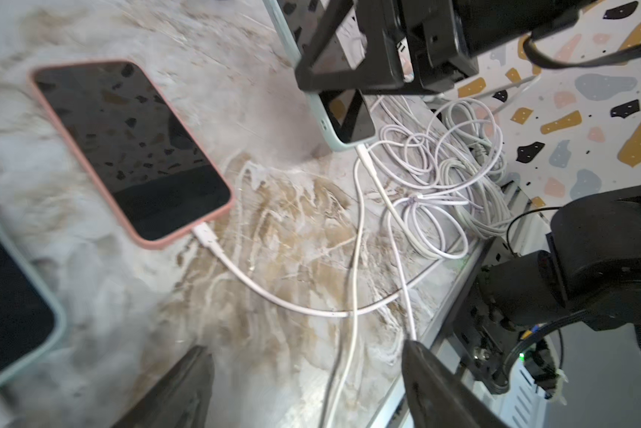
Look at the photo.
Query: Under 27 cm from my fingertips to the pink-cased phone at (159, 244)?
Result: yes
